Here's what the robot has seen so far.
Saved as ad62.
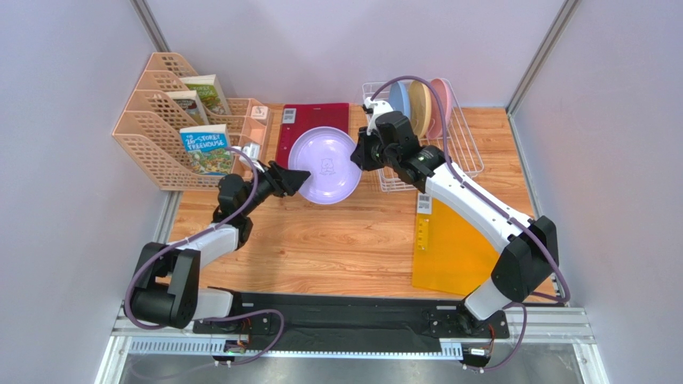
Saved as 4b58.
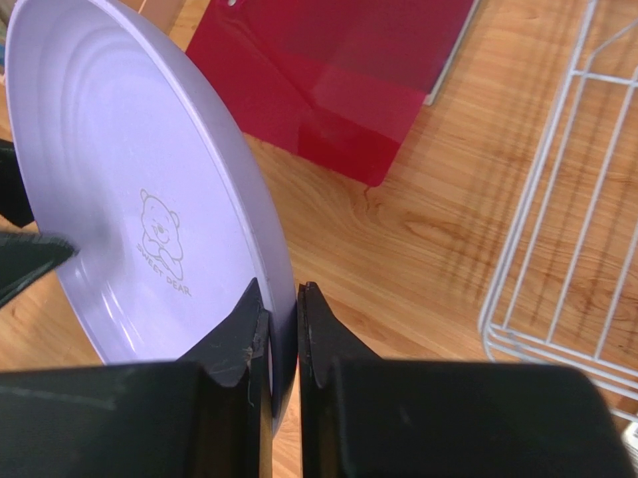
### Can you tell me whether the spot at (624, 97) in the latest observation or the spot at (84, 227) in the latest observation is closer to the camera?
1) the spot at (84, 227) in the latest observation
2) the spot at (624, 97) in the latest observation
1) the spot at (84, 227) in the latest observation

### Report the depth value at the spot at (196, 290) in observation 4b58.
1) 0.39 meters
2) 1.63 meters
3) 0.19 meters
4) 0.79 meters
3) 0.19 meters

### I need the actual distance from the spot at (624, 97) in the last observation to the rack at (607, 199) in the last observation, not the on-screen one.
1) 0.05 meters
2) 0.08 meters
2) 0.08 meters

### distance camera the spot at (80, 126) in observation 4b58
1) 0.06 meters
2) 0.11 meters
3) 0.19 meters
3) 0.19 meters

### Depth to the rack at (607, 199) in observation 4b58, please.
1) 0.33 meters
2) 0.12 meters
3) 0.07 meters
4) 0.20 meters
1) 0.33 meters

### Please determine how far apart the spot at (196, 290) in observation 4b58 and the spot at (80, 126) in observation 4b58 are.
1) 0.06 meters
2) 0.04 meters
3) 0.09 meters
3) 0.09 meters

